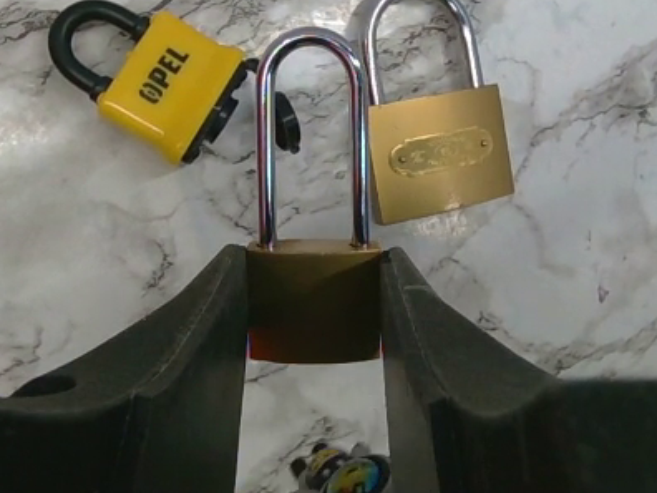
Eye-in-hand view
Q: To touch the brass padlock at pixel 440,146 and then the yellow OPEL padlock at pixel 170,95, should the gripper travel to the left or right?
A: left
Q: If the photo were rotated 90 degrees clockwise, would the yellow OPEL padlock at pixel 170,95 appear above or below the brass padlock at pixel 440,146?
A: above
